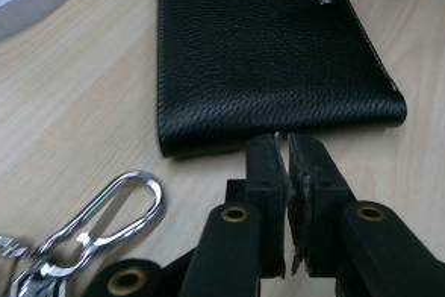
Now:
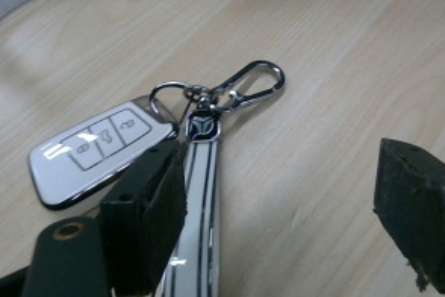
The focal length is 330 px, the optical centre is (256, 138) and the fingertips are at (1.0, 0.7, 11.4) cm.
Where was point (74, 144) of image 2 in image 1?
out of view
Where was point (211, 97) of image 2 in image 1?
[44, 255]
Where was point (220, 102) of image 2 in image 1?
[63, 254]
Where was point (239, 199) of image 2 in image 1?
out of view
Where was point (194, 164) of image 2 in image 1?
out of view
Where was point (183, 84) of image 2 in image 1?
out of view
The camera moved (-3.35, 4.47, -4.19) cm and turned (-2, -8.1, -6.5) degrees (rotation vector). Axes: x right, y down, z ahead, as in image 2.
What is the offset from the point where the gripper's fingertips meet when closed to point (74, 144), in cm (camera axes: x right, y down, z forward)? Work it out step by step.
Same point in image 1: out of view, so can't triangulate
Depth by eye ≈ 14.4 cm
Right of the camera = (x - centre x) · depth / focal length = (74 - 256) · 14.4 / 330 = -7.9 cm
Down from the camera = (y - centre y) · depth / focal length = (144 - 138) · 14.4 / 330 = 0.3 cm
From the fingertips = (right, down, depth) - fingertips = (-7.9, 0.3, 14.4) - (1.0, 0.7, 11.4) = (-8.9, -0.4, 3.0) cm
Is that point where the fingertips would close? no
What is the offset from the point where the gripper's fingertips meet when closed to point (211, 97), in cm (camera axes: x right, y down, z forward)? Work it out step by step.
Same point in image 1: (44, 255)
Lens distortion: small
Corrected for the turn = (44, 255) rotated by (2, 8.1, 6.5) degrees = (97, 214)
Shift in y = 214 - 97 = 117 px
Pixels from centre = 214 - 138 = 76 px
Depth = (focal length · move down - pixels from centre · move ahead) / shift = (330 · 4.47 - 76 · (-4.19)) / 117 = (1475.1 - (-318.44)) / 117 = 1793.54 / 117 = 15.3 cm
Right of the camera = (x - centre x) · depth / focal length = (211 - 256) · 15.3 / 330 = -2.1 cm
Down from the camera = (y - centre y) · depth / focal length = (97 - 138) · 15.3 / 330 = -1.9 cm
From the fingertips = (right, down, depth) - fingertips = (-2.1, -1.9, 15.3) - (1.0, 0.7, 11.4) = (-3.1, -2.6, 3.9) cm
Is that point where the fingertips would close? no
